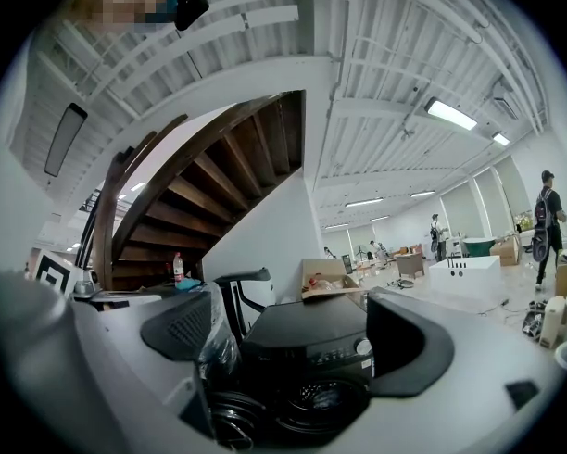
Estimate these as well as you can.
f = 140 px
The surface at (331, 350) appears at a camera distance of 0.40 meters.
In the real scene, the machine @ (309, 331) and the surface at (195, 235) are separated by 1.71 meters, point to point.
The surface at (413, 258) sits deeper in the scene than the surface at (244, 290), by 1.89 meters.
